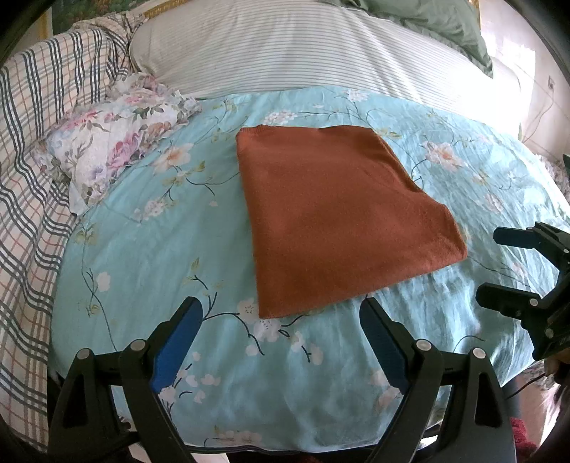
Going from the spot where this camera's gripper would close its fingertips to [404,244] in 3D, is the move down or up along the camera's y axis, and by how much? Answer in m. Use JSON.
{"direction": "up", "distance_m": 0.029}

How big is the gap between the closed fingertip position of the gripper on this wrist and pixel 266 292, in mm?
61

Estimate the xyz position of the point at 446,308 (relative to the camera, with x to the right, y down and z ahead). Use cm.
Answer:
(17.7, 7.3, 17.8)

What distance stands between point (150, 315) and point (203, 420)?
0.401 feet

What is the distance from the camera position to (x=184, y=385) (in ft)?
0.503

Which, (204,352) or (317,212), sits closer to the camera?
(204,352)

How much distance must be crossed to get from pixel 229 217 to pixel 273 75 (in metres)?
0.465

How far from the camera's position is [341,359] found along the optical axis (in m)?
0.163

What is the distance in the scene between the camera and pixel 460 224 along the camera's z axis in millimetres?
246

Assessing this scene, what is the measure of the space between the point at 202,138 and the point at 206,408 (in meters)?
0.472

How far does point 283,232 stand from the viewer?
21.3 centimetres

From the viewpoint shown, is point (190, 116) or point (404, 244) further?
point (190, 116)

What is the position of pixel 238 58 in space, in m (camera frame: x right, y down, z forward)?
(-0.114, -0.485, 0.434)

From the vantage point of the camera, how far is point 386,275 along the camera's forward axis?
19.1cm

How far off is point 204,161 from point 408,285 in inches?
14.75

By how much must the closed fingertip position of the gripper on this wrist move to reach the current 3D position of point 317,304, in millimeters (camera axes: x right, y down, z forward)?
(32, 22, 56)

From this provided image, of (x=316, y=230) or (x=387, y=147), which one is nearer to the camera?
(x=316, y=230)

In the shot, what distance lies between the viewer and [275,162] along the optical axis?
0.290 m

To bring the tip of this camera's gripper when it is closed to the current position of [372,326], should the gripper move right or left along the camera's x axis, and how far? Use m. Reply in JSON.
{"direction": "right", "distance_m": 0.045}

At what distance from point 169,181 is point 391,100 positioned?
60.3cm

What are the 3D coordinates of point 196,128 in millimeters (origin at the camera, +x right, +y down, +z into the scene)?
(-199, -263, 446)

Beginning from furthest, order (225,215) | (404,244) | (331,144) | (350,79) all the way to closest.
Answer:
1. (350,79)
2. (331,144)
3. (225,215)
4. (404,244)

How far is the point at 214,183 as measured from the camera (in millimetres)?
327

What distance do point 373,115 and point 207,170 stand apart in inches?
15.86

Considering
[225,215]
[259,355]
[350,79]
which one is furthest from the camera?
[350,79]

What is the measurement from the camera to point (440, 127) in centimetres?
40.6

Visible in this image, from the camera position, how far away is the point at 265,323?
0.190 m
